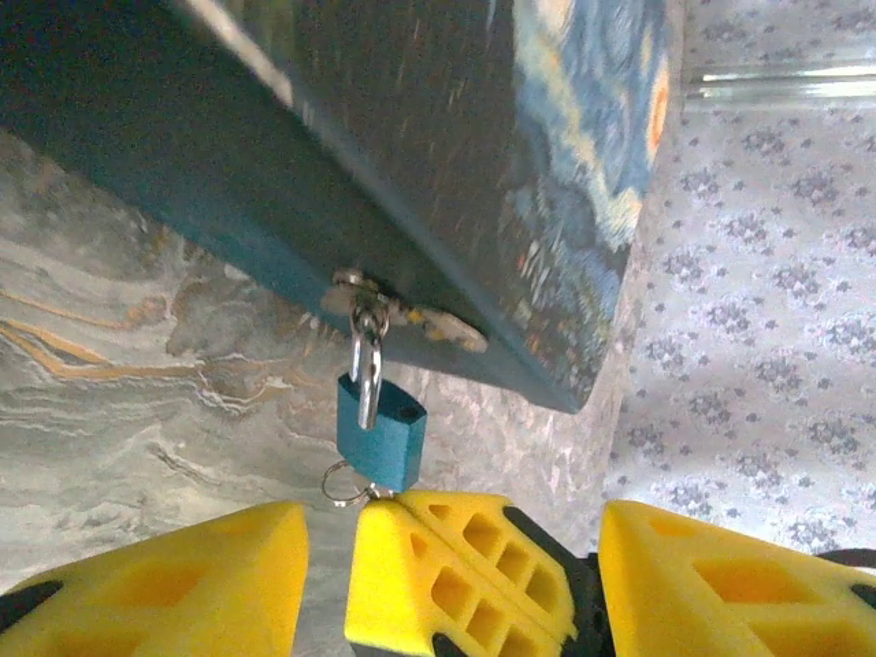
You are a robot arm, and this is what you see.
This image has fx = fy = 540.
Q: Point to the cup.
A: I can't find the cup in this picture.
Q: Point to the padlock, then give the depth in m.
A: (381, 424), 0.13 m
